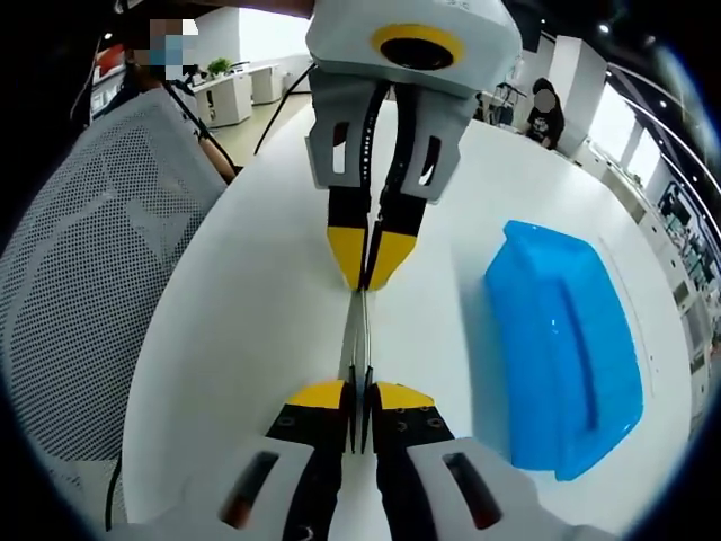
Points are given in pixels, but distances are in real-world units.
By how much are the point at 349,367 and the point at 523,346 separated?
106mm

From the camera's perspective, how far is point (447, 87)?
0.077 metres

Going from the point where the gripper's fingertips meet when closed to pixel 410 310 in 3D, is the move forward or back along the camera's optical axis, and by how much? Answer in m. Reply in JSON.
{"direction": "forward", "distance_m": 0.030}

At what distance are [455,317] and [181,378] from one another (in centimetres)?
18.9

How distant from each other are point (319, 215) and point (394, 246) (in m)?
0.098

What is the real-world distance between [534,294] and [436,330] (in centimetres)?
6.7

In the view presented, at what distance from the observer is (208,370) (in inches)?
4.58

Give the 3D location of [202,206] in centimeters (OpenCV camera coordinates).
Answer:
(-17.3, -7.3, 20.6)

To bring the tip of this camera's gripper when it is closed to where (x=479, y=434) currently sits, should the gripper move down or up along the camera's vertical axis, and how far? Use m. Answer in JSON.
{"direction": "down", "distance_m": 0.033}

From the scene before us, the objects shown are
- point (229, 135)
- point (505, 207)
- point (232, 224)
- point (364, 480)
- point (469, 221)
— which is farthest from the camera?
point (229, 135)

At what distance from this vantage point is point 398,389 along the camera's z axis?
0.320ft

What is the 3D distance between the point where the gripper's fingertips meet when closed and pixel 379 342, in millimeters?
27

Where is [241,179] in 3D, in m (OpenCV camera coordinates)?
(-0.142, -0.112, 0.237)

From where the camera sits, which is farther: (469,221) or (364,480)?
(469,221)

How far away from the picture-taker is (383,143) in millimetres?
314

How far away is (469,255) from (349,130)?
14.3 centimetres

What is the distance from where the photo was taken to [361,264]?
0.459 feet

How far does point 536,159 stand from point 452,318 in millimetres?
536

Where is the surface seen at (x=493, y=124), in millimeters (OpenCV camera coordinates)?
(1231, -1421, 1668)

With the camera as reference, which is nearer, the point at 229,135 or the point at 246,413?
the point at 246,413

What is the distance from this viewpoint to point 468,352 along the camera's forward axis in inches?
5.49

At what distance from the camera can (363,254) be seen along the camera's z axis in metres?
0.137

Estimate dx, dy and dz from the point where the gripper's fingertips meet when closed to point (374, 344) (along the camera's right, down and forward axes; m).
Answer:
(0.003, -0.020, 0.014)

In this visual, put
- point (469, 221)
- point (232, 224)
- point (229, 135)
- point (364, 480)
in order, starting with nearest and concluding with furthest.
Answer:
point (364, 480) < point (232, 224) < point (469, 221) < point (229, 135)

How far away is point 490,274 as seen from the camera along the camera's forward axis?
0.165 meters

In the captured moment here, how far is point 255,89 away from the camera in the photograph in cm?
269.7

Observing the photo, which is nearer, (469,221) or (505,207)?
(469,221)
